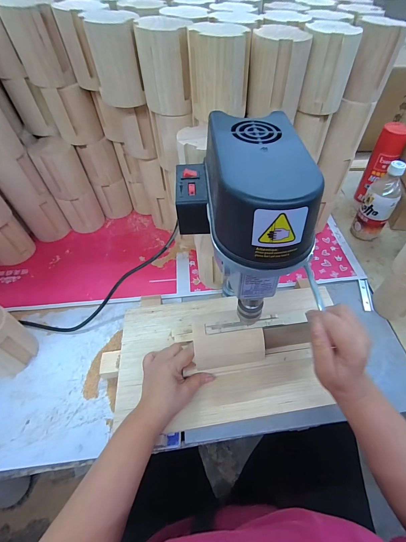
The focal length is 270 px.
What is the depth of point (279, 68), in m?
0.36
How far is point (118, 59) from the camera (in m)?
0.37
